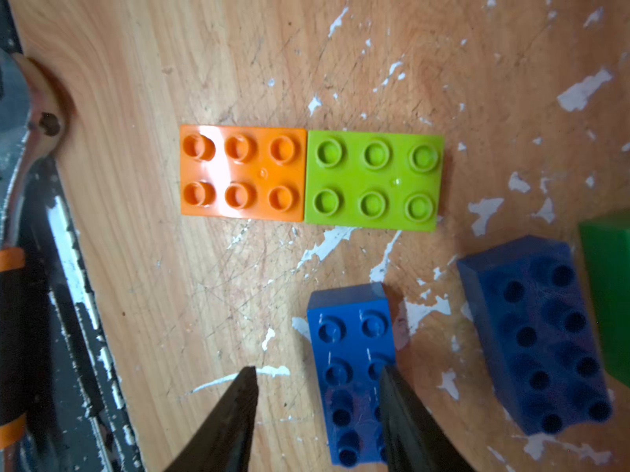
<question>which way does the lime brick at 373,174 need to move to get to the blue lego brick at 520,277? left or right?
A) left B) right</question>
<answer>B)</answer>
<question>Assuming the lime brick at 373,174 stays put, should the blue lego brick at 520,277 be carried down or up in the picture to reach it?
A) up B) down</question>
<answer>A)</answer>
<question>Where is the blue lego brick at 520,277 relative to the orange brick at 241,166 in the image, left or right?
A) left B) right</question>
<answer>B)</answer>
